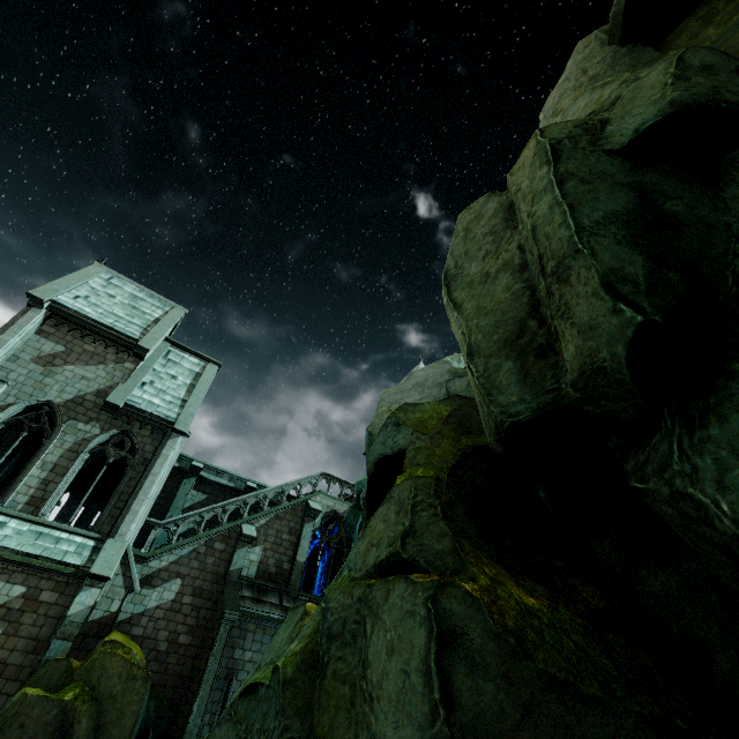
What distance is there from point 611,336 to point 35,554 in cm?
1798

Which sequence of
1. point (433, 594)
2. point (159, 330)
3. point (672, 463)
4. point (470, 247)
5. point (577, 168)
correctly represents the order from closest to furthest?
point (672, 463)
point (433, 594)
point (577, 168)
point (470, 247)
point (159, 330)

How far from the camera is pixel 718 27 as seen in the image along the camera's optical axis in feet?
19.4

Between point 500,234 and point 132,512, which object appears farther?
point 132,512

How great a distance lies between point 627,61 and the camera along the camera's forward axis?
7.22m

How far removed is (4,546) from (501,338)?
17818 mm

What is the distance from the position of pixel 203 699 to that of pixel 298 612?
12060 millimetres

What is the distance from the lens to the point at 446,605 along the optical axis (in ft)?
11.3

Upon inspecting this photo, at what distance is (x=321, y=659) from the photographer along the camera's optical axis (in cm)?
441

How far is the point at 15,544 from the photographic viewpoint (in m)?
12.7

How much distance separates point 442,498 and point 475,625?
1856 mm

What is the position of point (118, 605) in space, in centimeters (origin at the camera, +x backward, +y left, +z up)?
(-1406, 956, -899)

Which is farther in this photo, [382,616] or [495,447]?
[495,447]

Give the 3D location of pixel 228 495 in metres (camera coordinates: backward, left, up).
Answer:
(-21.39, 8.19, -7.32)

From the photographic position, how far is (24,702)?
911 centimetres

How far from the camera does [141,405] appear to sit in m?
17.7

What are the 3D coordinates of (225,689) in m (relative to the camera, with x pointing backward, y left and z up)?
(-14.49, 5.64, -12.57)

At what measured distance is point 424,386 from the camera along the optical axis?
13.5 m

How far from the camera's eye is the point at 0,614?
1185 cm

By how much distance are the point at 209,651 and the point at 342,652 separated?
13966 mm

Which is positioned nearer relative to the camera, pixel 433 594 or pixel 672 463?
pixel 672 463

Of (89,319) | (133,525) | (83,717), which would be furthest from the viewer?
(89,319)

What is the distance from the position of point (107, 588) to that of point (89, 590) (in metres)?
1.20
